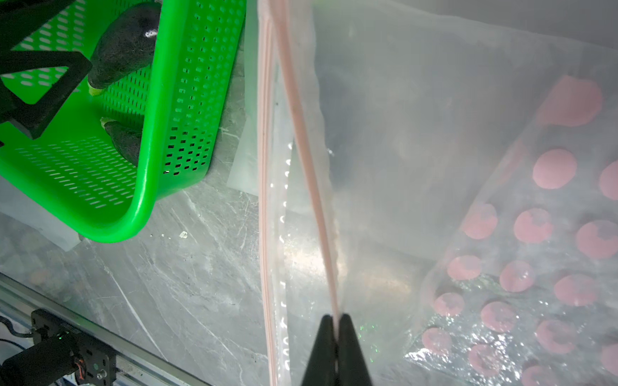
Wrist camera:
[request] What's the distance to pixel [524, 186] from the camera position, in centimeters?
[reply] 16 cm.
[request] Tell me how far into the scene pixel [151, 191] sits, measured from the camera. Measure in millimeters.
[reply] 188 mm.
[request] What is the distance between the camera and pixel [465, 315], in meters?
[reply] 0.19 m.
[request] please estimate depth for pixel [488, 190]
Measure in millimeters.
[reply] 169 mm.
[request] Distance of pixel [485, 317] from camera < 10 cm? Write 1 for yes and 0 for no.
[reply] 0
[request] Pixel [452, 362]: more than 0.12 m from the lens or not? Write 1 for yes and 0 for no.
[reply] 1
